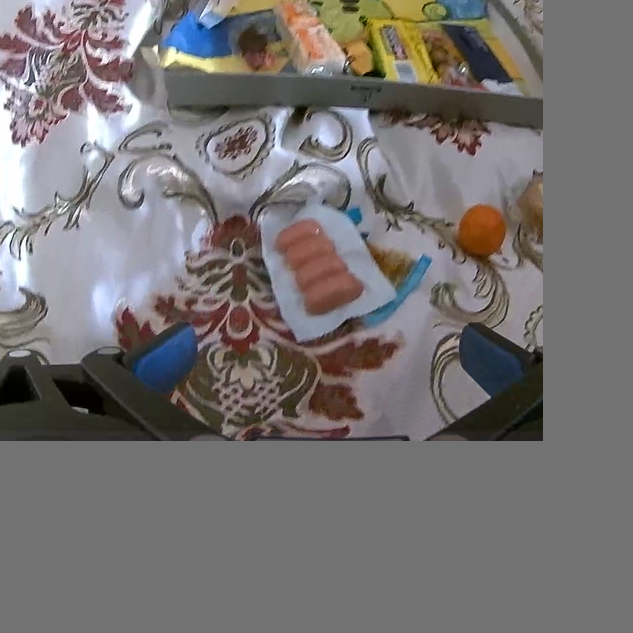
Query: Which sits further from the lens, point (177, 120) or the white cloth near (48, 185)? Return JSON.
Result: {"answer": "point (177, 120)"}
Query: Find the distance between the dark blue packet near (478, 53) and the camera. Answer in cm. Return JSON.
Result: {"answer_cm": 36.4}
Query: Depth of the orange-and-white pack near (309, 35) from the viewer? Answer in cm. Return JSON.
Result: {"answer_cm": 34.3}
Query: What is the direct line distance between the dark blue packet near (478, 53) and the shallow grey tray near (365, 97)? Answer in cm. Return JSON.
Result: {"answer_cm": 16.8}
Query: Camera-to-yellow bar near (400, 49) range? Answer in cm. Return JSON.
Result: {"answer_cm": 32.8}
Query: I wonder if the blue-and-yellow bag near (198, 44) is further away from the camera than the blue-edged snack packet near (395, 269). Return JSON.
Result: {"answer": true}
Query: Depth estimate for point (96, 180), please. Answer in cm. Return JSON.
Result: {"answer_cm": 26.8}
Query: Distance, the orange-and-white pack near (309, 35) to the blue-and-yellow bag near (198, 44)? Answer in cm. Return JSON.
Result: {"answer_cm": 11.0}
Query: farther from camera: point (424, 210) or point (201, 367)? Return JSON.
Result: {"answer": "point (424, 210)"}
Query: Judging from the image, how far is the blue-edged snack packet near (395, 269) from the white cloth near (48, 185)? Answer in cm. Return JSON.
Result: {"answer_cm": 25.3}
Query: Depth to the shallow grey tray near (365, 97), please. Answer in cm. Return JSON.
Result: {"answer_cm": 31.1}
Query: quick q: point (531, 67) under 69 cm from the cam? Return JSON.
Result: {"answer": true}
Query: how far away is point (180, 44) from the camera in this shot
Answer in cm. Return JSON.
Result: {"answer_cm": 34.7}
